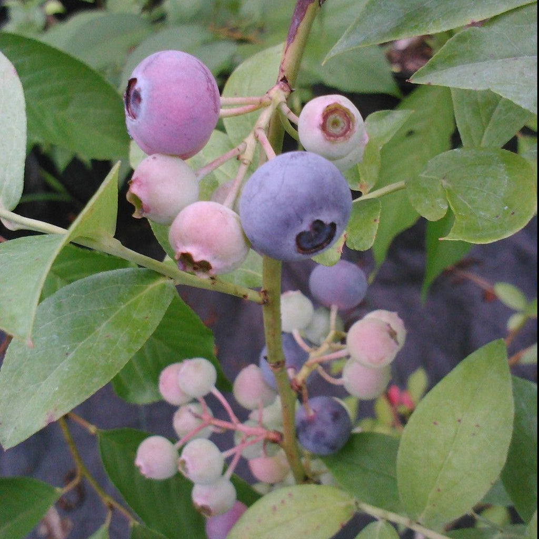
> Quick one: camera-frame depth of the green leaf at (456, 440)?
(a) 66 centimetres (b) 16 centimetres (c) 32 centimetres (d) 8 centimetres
(b) 16 centimetres
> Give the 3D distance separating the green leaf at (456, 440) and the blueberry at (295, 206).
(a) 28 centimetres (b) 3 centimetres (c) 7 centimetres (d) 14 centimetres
(c) 7 centimetres
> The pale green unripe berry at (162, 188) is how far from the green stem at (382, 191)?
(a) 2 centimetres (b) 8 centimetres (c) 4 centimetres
(c) 4 centimetres
